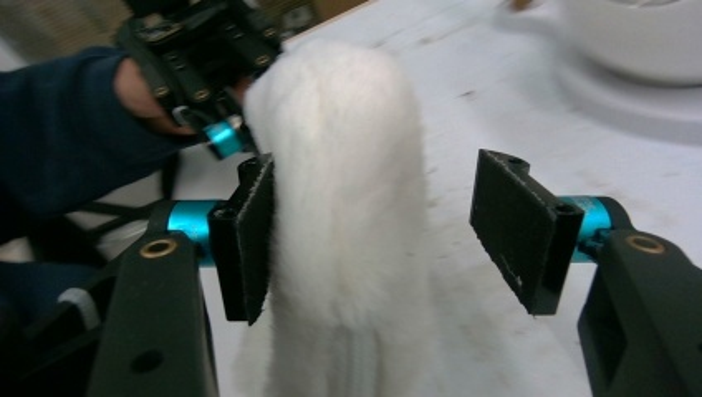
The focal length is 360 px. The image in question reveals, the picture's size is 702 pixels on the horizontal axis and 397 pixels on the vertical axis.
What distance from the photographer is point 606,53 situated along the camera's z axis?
0.194 m

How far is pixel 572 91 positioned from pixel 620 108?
0.113ft

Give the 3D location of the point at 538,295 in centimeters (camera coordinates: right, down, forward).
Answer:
(4.1, 2.1, 7.7)

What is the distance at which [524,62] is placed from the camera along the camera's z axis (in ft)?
0.921

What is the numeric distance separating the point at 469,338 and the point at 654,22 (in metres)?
0.162

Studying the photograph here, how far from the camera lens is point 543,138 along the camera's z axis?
21.7cm

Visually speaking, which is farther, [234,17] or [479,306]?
[234,17]

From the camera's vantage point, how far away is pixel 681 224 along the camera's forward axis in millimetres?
155

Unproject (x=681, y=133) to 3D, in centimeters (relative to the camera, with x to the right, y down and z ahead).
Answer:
(16.7, -3.3, 18.1)

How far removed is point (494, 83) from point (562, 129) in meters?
0.076

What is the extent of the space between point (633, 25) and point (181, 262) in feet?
0.701

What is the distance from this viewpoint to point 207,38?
0.200 metres

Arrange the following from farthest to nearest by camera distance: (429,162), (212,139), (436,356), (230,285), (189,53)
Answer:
(429,162)
(189,53)
(212,139)
(436,356)
(230,285)

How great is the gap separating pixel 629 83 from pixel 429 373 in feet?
0.649

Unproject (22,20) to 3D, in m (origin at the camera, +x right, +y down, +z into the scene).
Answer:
(-1.344, -0.727, 1.471)

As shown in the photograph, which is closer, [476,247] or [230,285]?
[230,285]

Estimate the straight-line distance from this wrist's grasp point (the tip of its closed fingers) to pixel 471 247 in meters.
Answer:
0.089

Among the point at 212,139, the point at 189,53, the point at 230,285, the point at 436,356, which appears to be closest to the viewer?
the point at 230,285

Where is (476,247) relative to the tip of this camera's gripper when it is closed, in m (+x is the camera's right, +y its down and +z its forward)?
(0.054, 0.018, 0.069)

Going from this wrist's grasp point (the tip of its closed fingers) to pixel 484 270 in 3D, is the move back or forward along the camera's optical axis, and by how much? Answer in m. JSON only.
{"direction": "forward", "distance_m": 0.059}

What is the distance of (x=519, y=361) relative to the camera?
14.0 cm

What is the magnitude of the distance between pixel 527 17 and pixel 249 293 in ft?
1.095

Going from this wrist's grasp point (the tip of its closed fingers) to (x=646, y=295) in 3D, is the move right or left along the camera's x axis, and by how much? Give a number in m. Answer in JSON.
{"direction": "right", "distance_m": 0.040}

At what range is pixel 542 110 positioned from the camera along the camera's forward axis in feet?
0.774

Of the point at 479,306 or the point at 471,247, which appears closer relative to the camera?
the point at 479,306

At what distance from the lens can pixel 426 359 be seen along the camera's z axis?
0.152 metres

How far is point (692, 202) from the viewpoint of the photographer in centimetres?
16.0
